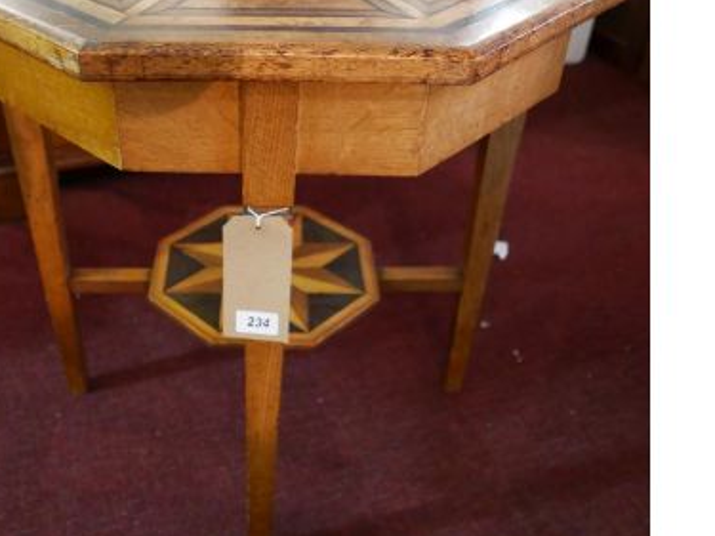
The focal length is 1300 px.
The paper auction tag measures 0.06 metres across.
The paper auction tag is at a depth of 1.30 metres.
The object referred to as the paper auction tag is roughly 0.12 metres long.
